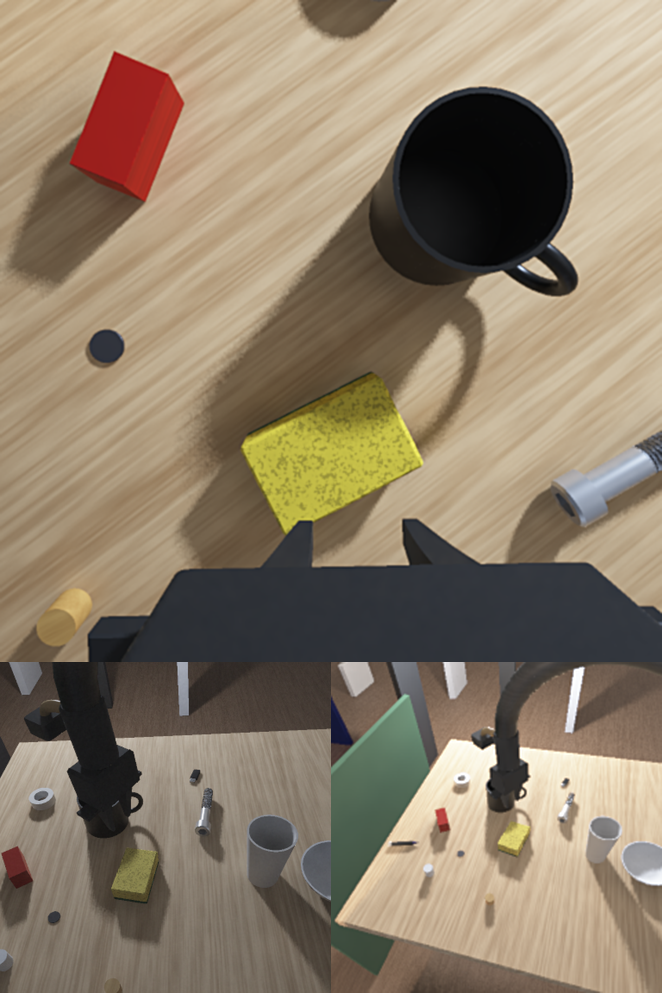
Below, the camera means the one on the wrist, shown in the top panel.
Input: What is the depth gap between the gripper fingertips and the block at pixel [127, 127], along the approach direction only (mm)?
Output: about 100 mm
Input: Estimate the sideways and vertical offset of the cylinder from the gripper's line of sight. In mm, please.
Output: left 164 mm / down 103 mm
Input: What does the arm have to do, in the gripper's frame, to bring its fingertips to the mug (mm)?
Output: right 88 mm / up 155 mm / forward 141 mm
